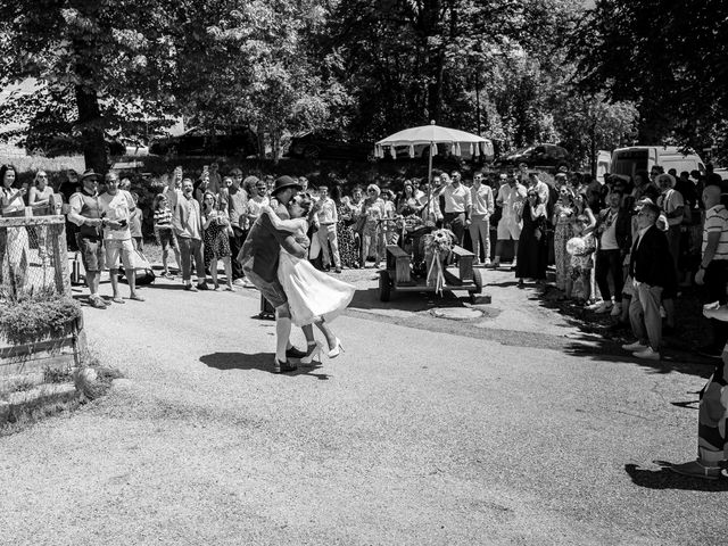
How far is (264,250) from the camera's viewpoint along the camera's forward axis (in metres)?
8.52

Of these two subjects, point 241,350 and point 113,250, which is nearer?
point 241,350

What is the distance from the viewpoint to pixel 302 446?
631 cm

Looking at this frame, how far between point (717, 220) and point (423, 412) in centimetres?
510

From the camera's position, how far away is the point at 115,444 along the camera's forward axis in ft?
20.9

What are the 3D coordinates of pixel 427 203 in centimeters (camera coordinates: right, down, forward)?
(133, -148, 1672)

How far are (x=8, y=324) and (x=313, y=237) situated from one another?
9.65 metres

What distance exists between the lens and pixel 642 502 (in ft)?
17.7

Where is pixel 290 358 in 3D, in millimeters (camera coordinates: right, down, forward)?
(-823, 963, 8883)

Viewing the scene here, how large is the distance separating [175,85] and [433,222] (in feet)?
31.6

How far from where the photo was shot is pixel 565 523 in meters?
5.06

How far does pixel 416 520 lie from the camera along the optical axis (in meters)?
5.09

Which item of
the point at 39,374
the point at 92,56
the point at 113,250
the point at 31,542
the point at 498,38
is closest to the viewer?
the point at 31,542

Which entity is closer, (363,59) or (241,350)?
(241,350)

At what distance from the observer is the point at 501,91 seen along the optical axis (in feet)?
137

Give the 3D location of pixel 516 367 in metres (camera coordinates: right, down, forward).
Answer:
(1.75, 1.09, 9.05)

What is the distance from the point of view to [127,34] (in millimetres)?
19094

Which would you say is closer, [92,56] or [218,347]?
[218,347]

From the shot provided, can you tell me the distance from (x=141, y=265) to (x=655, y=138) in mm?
11862

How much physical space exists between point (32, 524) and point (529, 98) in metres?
41.8

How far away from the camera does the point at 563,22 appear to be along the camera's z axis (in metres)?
27.4

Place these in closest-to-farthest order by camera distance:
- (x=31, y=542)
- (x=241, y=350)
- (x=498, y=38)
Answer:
1. (x=31, y=542)
2. (x=241, y=350)
3. (x=498, y=38)

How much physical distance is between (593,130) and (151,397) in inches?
1495
